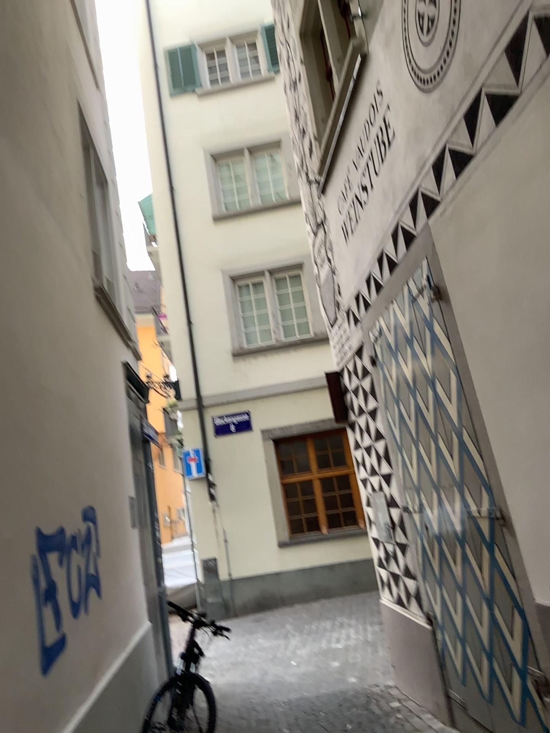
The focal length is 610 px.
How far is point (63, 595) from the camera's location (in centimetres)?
299

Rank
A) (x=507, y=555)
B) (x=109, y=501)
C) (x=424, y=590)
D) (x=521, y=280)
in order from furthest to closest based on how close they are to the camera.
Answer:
(x=109, y=501) > (x=424, y=590) > (x=507, y=555) > (x=521, y=280)

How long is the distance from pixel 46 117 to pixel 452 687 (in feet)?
15.1

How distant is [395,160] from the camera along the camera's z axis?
11.5ft

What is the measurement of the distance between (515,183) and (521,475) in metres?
1.22

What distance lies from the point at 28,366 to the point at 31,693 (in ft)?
4.44

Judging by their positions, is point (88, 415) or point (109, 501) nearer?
point (88, 415)

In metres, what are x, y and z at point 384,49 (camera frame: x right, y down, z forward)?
(0.62, -1.82, 3.52)

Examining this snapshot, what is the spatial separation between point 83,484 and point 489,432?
8.07ft

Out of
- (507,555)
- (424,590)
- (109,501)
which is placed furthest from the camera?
(109,501)

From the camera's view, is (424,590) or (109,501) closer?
(424,590)

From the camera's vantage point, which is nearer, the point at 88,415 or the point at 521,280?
the point at 521,280

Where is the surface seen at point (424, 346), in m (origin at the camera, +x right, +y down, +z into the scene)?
(0.86, -0.10, 3.55)

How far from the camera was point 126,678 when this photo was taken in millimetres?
4379

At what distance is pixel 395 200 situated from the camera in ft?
11.7

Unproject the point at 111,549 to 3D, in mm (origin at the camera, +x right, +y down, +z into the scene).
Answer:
(-1211, 1366, 4508)

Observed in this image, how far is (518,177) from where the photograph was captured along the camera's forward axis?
7.58 ft

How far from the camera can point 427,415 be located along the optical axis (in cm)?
366

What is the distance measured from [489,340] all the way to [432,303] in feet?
2.03

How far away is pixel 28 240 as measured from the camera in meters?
3.15

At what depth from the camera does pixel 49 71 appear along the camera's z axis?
4.53m

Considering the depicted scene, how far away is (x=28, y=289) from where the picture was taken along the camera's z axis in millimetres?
3039

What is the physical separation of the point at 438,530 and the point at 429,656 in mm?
1259
